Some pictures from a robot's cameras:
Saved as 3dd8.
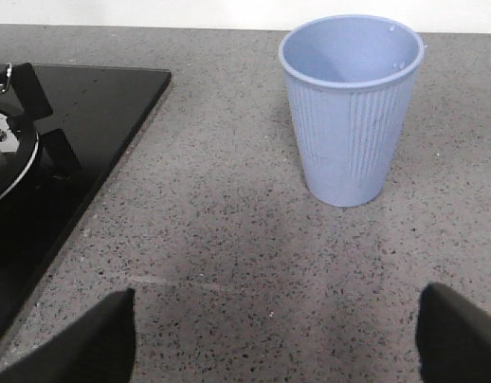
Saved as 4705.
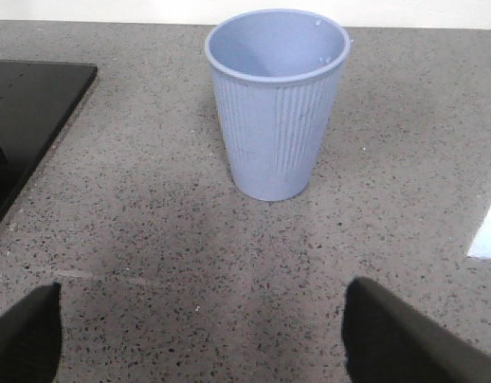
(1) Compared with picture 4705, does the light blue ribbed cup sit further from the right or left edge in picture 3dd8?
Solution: left
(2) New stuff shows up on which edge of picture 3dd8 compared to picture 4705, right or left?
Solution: left
